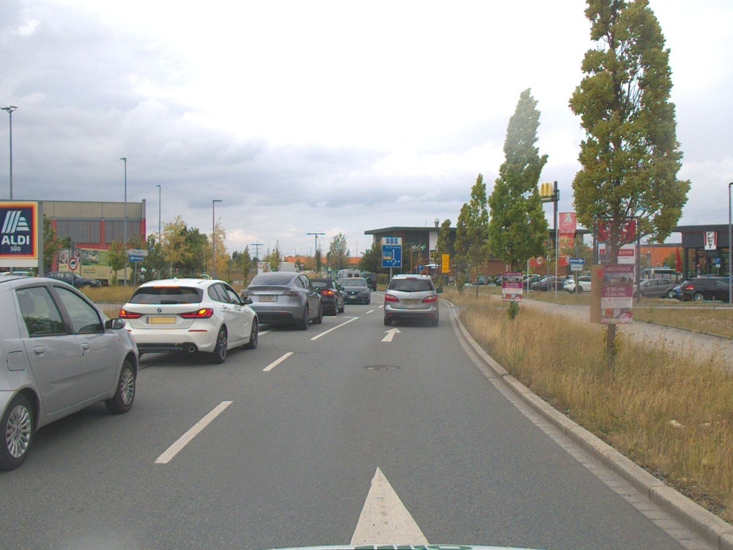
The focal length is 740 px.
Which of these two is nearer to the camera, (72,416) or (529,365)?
(72,416)

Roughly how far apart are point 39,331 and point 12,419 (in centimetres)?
107

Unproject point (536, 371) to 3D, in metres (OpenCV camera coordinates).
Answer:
(2.48, 1.34, 10.79)

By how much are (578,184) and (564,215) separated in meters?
47.5

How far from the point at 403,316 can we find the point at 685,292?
28.2 metres

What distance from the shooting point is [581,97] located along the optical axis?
11.3 meters

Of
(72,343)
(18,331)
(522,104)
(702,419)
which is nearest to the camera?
(18,331)

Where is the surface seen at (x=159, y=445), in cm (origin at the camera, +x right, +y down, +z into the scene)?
(-188, 148, 674)

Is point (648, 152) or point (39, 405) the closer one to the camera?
point (39, 405)

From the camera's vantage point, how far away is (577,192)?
11.1 meters

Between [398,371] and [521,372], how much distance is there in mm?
2134

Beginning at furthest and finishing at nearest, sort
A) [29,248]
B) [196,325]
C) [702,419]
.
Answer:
[29,248]
[196,325]
[702,419]

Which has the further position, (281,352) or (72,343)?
(281,352)

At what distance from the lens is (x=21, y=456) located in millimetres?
5834

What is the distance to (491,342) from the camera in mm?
16106

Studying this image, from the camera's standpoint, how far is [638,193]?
34.8 feet

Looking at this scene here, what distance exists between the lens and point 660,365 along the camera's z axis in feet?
35.3

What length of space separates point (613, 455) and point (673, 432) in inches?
36.8

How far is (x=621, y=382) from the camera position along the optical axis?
8.84m

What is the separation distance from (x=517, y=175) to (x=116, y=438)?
54.9 ft

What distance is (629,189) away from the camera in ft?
35.0

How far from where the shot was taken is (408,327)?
22963 mm

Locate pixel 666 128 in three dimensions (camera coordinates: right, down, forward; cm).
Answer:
(435, -202, 1068)
